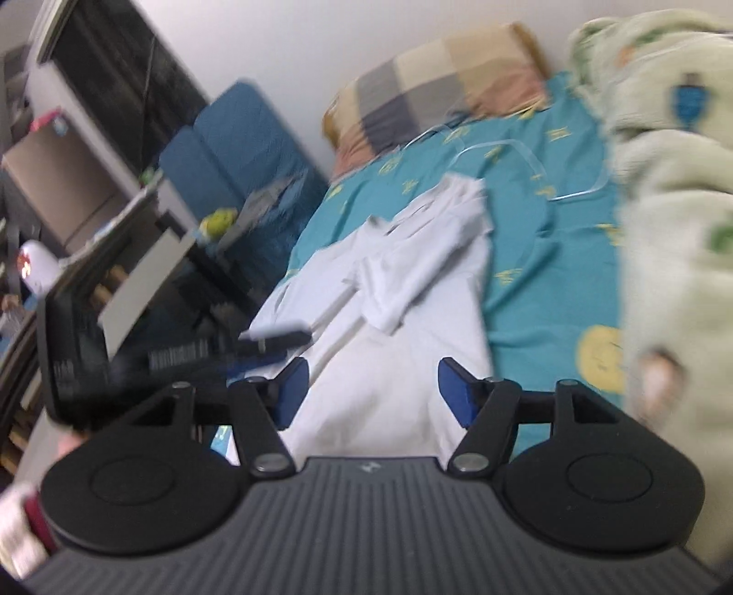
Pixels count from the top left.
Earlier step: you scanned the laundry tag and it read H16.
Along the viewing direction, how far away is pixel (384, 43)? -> 102.5 centimeters
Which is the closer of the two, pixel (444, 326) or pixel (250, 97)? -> pixel (444, 326)
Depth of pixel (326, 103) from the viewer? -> 123.3 centimeters
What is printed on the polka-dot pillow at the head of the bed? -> The pillow at the head of the bed isn't polka-dot; it has a pattern of large checks.
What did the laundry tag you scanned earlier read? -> The laundry tag read H16.
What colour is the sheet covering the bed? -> Teal, with yellow patterns
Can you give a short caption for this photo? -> A white piece of clothing lies on a bed in front of a black robot gripper.
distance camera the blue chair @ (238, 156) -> 136.5 centimeters
